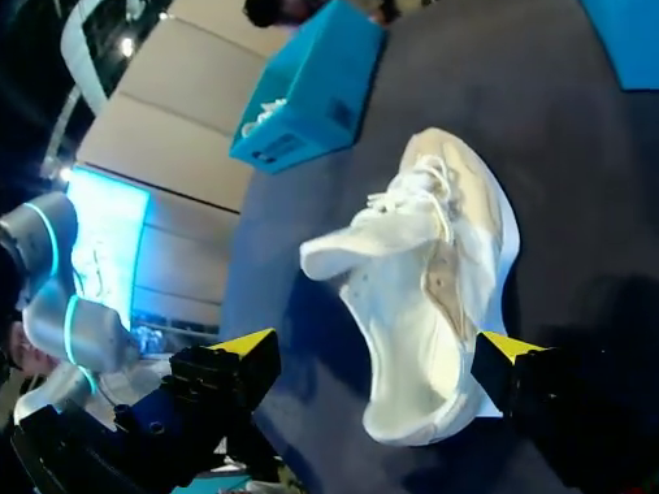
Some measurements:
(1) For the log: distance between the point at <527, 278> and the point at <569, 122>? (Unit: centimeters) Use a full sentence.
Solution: Measured point to point, the point at <527, 278> and the point at <569, 122> are 16.1 cm apart.
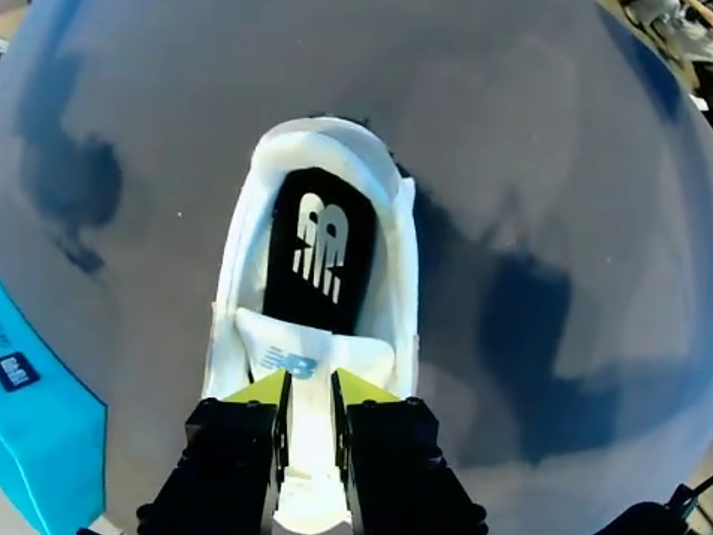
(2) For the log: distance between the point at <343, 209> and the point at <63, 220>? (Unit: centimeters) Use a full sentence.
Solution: Measured point to point, the point at <343, 209> and the point at <63, 220> are 30.7 cm apart.
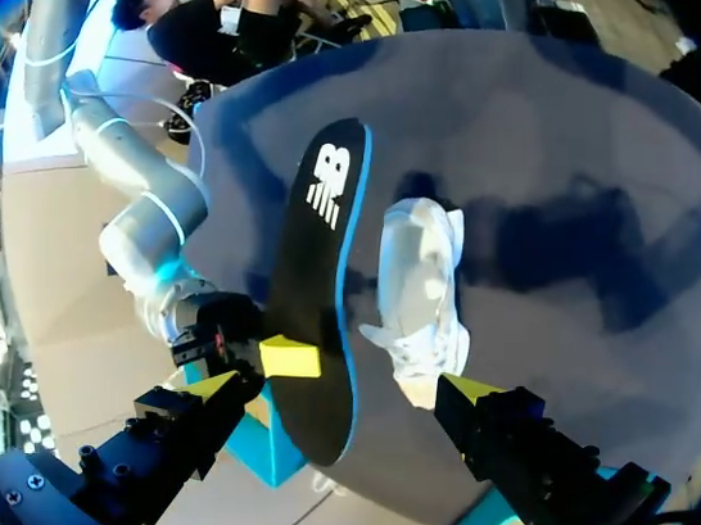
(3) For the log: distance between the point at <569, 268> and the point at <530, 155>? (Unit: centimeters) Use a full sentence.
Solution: Measured point to point, the point at <569, 268> and the point at <530, 155> are 15.4 cm apart.
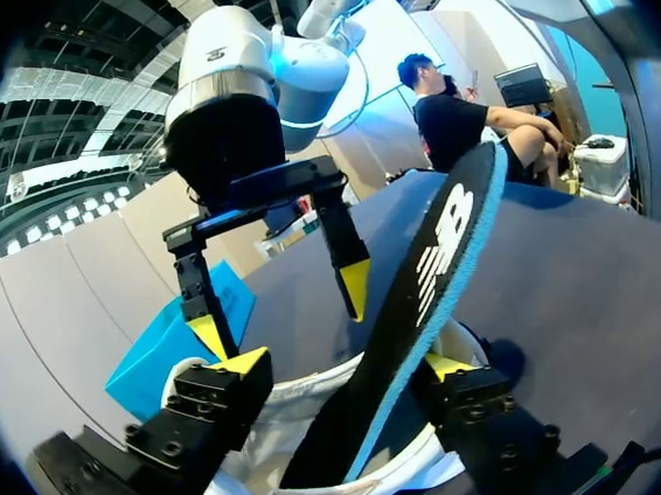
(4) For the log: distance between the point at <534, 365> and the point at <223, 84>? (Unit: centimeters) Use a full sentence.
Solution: Measured point to point, the point at <534, 365> and the point at <223, 84> are 27.6 cm apart.
